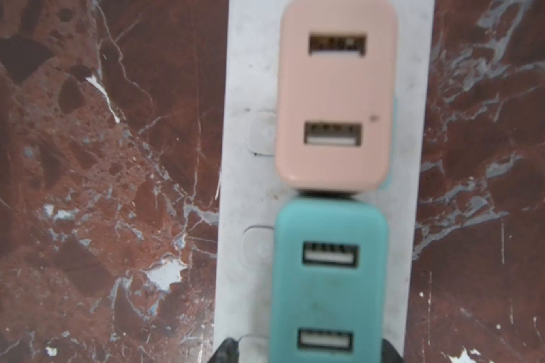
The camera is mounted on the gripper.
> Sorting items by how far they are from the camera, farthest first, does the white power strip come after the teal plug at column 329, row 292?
no
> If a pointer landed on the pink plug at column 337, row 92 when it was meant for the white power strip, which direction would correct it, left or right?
left
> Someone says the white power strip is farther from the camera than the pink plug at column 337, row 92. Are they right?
yes
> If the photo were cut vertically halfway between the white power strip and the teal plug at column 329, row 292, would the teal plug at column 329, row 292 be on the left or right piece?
right
